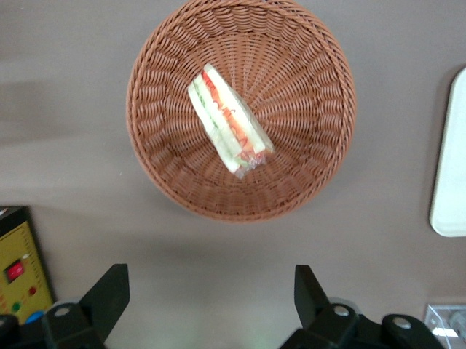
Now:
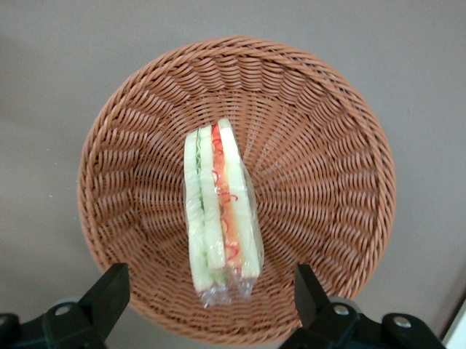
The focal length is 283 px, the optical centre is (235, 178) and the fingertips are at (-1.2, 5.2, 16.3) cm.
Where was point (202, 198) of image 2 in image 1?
[214, 121]
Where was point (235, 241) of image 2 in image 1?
[243, 135]
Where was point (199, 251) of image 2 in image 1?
[224, 150]
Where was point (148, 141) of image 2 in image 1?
[165, 105]
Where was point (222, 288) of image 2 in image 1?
[246, 165]
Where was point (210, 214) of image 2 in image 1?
[221, 127]
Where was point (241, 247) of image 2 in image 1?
[247, 136]
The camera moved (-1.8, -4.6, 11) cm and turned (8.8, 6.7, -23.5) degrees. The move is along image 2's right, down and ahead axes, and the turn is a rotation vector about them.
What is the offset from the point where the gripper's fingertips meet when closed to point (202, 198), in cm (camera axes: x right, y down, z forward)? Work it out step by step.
Match in image 1: (214, 121)
Lens distortion: small
With the camera's turn undone = (214, 121) rotated by (-8.8, -6.7, 23.5) degrees = (198, 153)
Shift in y = 153 - 198 = -45 px
Pixels from centre = 153 - 178 = -25 px
Depth = (focal length · move down - pixels from centre · move ahead) / shift = (283 · (-4.6) - (-25) · 11) / (-45) = (-1301.8 - (-275)) / (-45) = -1026.8 / (-45) = 22.8 cm
Right of the camera = (x - centre x) · depth / focal length = (202 - 235) · 22.8 / 283 = -2.7 cm
Down from the camera = (y - centre y) · depth / focal length = (198 - 178) · 22.8 / 283 = 1.6 cm
From the fingertips = (right, down, depth) - fingertips = (-2.7, 1.6, 22.8) - (-1.2, 5.2, 16.3) = (-1.5, -3.6, 6.5) cm
If I closed now, would that point be between the fingertips? no
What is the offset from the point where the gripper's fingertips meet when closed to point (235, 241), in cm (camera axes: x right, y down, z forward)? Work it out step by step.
Match in image 1: (243, 135)
Lens distortion: small
With the camera's turn undone = (243, 135) rotated by (-8.8, -6.7, 23.5) degrees = (218, 178)
Shift in y = 178 - 241 = -63 px
Pixels from centre = 178 - 178 = 0 px
Depth = (focal length · move down - pixels from centre · move ahead) / shift = (283 · (-4.6) - 0 · 11) / (-63) = (-1301.8 - 0) / (-63) = -1301.8 / (-63) = 20.7 cm
Right of the camera = (x - centre x) · depth / focal length = (235 - 235) · 20.7 / 283 = 0.0 cm
Down from the camera = (y - centre y) · depth / focal length = (241 - 178) · 20.7 / 283 = 4.6 cm
From the fingertips = (right, down, depth) - fingertips = (0.0, 4.6, 20.7) - (-1.2, 5.2, 16.3) = (1.2, -0.6, 4.4) cm
If I closed now, would that point be between the fingertips? no
